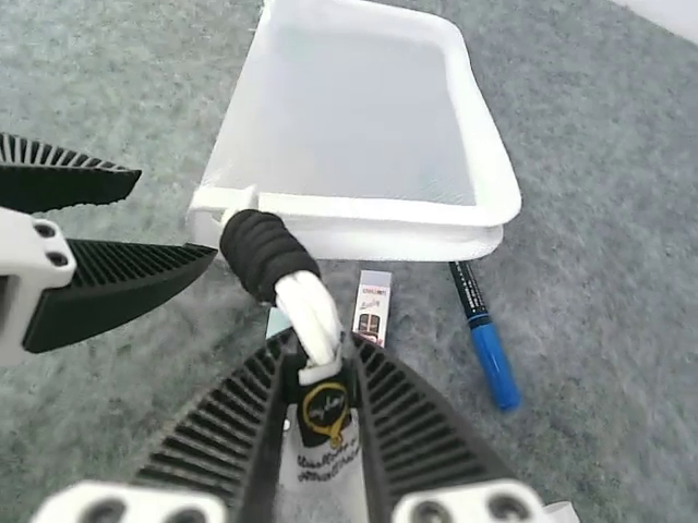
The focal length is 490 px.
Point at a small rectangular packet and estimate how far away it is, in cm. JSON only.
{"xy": [373, 308], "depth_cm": 23.8}
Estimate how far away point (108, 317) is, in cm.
13.6
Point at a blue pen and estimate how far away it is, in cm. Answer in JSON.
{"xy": [485, 339], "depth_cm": 23.8}
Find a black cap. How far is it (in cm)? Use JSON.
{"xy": [262, 250], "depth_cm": 12.2}
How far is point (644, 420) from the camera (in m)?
0.238
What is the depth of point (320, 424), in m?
0.120
